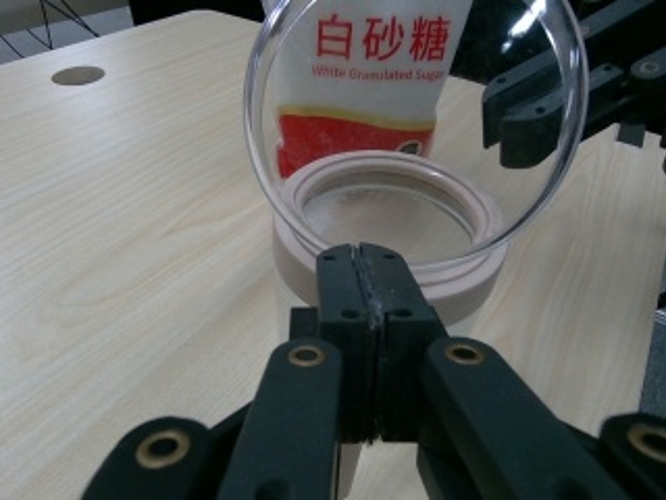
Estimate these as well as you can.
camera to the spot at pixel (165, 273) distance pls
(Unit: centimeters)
Maybe 25.0 cm.
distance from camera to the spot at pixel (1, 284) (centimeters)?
It's about 23.5 cm away.
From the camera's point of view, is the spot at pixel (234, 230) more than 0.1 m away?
Yep.
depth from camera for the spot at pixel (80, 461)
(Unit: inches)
I'd estimate 6.9 in.
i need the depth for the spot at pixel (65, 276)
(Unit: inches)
I'd say 9.6 in.
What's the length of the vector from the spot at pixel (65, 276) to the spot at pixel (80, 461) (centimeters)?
Best guess: 10.8 cm.
